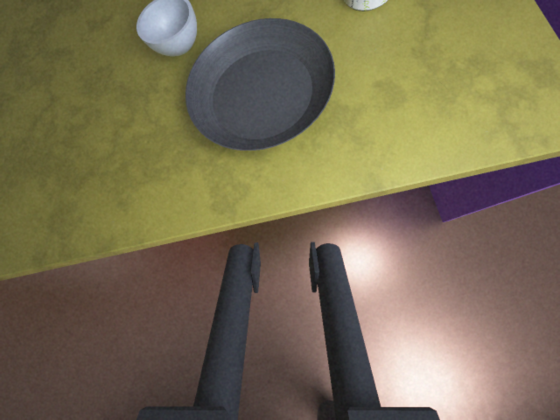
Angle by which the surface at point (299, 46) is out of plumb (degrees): 53
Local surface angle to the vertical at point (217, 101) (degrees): 89
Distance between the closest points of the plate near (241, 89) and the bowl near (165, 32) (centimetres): 3.1
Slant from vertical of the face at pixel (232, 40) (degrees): 48
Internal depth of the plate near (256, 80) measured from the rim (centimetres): 2.5
